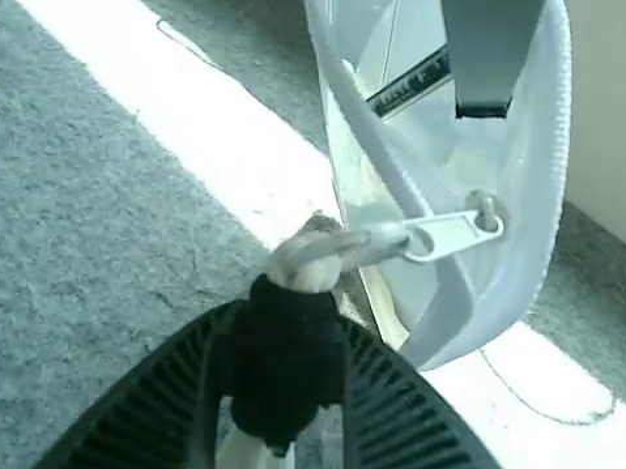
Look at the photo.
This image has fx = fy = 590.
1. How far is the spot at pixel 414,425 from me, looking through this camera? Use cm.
Somewhere near 9.3 centimeters.
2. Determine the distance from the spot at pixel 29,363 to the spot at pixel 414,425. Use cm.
Around 19.3 centimeters.
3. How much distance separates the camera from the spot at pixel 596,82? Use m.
It's about 0.415 meters away.
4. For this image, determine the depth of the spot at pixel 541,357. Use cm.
Depth: 34.0 centimeters.
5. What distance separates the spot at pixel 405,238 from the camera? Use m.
Estimated at 0.122 meters.
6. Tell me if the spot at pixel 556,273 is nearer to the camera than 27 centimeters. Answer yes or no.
No.
